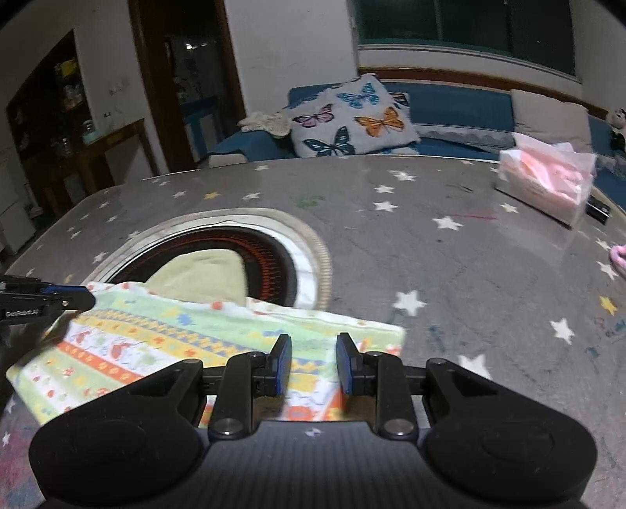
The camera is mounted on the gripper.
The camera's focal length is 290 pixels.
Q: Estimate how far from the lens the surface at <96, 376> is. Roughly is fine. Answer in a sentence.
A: The camera sees the surface at <96, 376> at a depth of 6 inches.
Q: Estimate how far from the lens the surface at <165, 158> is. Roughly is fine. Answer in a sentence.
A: The camera sees the surface at <165, 158> at a depth of 85 inches.
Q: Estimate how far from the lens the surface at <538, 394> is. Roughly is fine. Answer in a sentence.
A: The camera sees the surface at <538, 394> at a depth of 5 inches.
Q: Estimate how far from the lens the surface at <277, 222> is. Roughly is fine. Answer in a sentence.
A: The camera sees the surface at <277, 222> at a depth of 12 inches.
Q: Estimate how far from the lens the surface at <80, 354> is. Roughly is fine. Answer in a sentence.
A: The camera sees the surface at <80, 354> at a depth of 7 inches.
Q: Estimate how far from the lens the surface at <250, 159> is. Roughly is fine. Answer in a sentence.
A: The camera sees the surface at <250, 159> at a depth of 46 inches.
